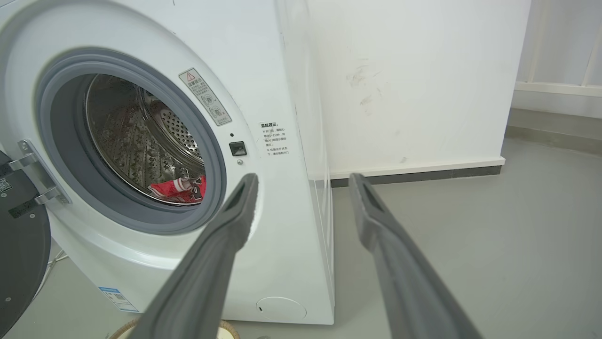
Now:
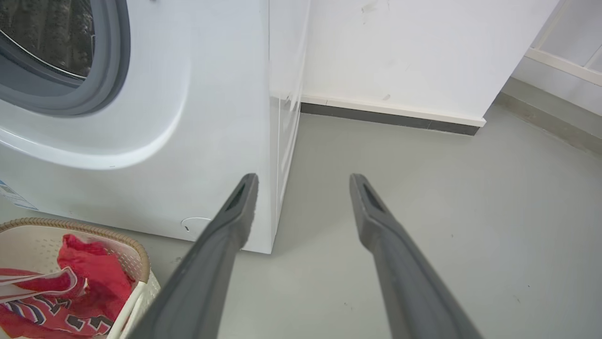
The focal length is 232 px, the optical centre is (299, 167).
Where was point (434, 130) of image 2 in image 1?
[459, 177]
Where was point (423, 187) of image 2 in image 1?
[464, 234]
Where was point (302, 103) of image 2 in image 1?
[332, 180]
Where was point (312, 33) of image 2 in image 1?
[328, 127]
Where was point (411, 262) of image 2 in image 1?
on the gripper
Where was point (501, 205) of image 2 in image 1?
[548, 236]
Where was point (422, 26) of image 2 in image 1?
[414, 102]
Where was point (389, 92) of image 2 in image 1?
[404, 155]
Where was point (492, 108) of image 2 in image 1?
[507, 144]
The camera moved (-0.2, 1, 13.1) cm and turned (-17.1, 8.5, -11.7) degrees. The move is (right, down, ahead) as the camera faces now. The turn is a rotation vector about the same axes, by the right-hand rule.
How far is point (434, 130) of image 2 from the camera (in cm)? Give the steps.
Match in image 1: (459, 177)
Lens distortion: small
With the camera's turn undone = (459, 177) rotated by (17.1, -8.5, 11.7) degrees = (416, 136)
Parallax in x = 416 − 434 = -18 px
Pixels from centre = 416 − 299 = 117 px
Depth = (focal length × move right − pixels from centre × move ahead) / parallax = (232 × (-0.2) − 117 × 13.1) / (-18) = (-46.4 − 1532.7) / (-18) = -1579.1 / (-18) = 87.7 cm
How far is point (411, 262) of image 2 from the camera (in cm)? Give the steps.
Match in image 1: it moves with the camera, so can't triangulate
Depth by eye ≈ 6.8 cm
